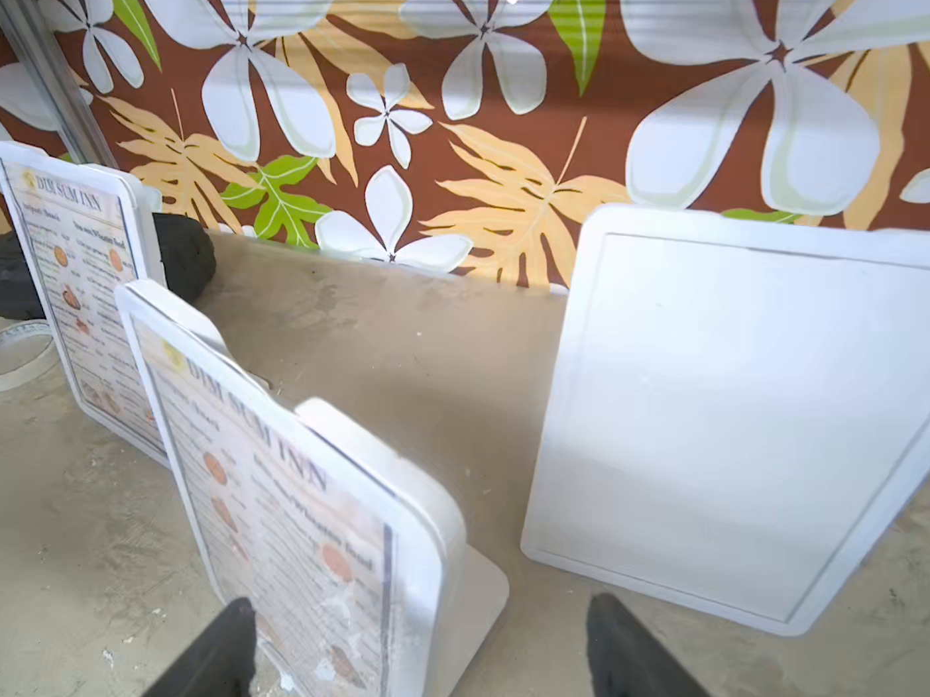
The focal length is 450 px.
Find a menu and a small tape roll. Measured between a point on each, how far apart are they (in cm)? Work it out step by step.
Menu: pixel (71, 214), depth: about 30.0 cm
Small tape roll: pixel (8, 336), depth: about 50.0 cm
Offset across the image: about 23.5 cm
Depth offset = 50.0 - 30.0 = 20.0 cm
Distance = sqrt(offset across the image^2 + depth offset^2) = sqrt(23.5^2 + 20.0^2) = 30.9 cm
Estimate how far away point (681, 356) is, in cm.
21.4
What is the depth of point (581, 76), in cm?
39.7
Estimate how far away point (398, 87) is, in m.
0.46
